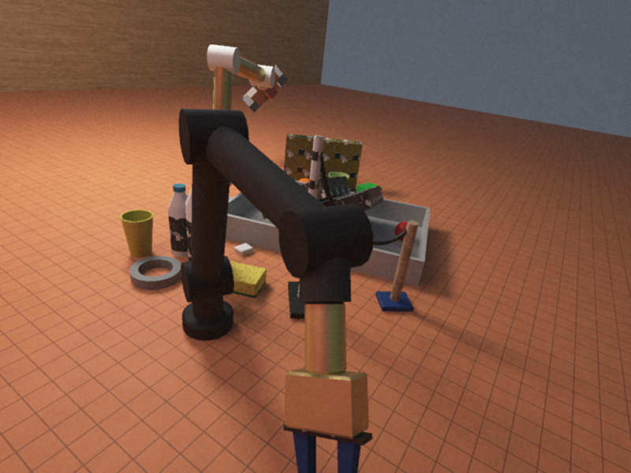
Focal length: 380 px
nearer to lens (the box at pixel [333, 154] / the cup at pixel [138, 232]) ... the cup
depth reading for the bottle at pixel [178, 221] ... 0.940 m
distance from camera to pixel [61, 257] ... 0.927 m
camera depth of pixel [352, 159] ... 1.504 m
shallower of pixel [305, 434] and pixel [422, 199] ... pixel [305, 434]
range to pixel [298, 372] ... 0.402 m
